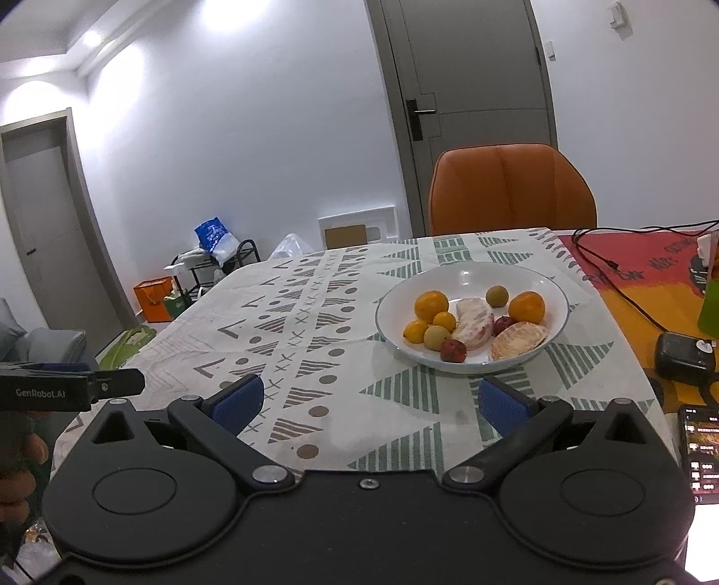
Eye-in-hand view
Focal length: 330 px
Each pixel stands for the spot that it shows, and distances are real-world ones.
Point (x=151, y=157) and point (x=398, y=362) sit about 8.1 feet from each other.
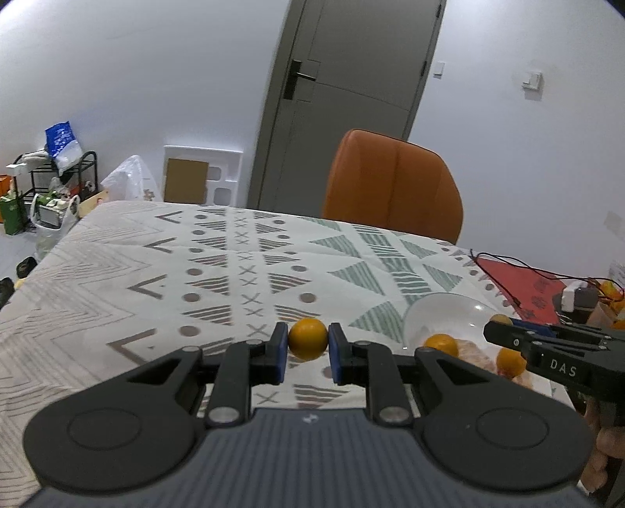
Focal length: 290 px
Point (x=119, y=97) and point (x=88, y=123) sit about 0.9 feet from each other.
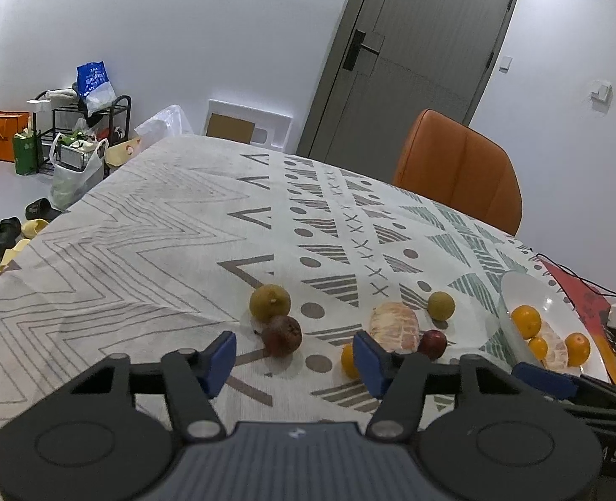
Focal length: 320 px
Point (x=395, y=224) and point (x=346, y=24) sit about 4.8 feet from each other.
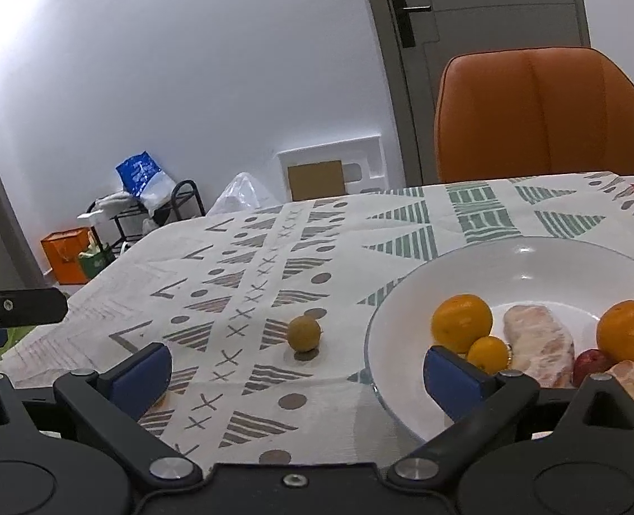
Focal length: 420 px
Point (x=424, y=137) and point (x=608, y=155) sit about 3.5 feet from each other.
